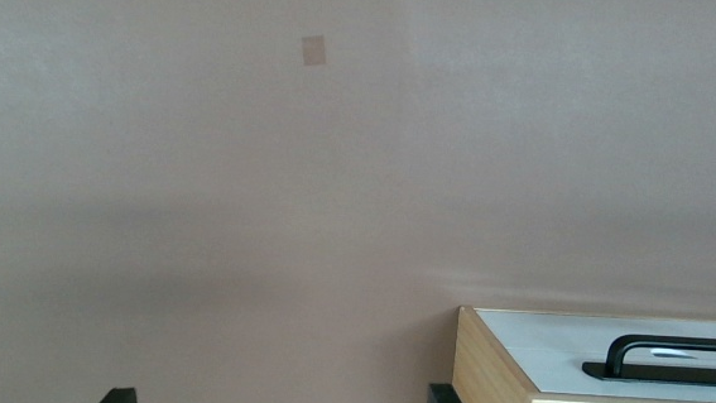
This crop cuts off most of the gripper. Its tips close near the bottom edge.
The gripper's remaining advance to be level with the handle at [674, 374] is 234 millimeters.
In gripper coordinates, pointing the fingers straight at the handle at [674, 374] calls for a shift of 310 millimeters to the right and 96 millimeters down.
